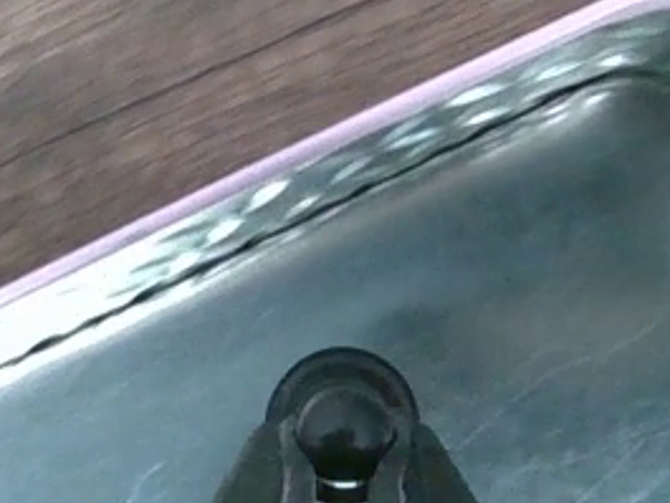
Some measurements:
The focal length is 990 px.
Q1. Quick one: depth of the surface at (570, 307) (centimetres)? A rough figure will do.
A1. 13 centimetres

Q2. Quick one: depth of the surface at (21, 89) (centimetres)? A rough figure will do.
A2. 15 centimetres

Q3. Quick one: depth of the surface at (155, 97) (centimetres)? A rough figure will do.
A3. 15 centimetres

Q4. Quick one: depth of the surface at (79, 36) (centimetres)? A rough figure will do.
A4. 15 centimetres

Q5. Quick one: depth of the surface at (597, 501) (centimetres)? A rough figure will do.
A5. 13 centimetres

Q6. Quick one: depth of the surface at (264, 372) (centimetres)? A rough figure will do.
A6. 14 centimetres

